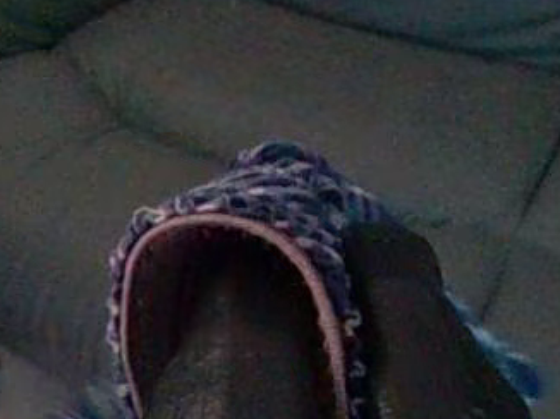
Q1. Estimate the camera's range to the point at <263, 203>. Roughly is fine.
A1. That's 7 cm.

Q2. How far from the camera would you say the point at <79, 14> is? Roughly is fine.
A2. About 80 cm from the camera.

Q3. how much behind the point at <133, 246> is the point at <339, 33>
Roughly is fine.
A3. 72 cm, approximately.

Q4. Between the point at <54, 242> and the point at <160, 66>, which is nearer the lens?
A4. Pretty sure it's the point at <54, 242>.

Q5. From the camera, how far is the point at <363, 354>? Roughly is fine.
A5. Depth: 7 cm.

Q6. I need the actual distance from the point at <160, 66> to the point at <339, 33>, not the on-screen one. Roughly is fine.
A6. About 21 cm, straight-line.

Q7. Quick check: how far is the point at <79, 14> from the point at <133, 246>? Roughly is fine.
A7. They're about 78 cm apart.

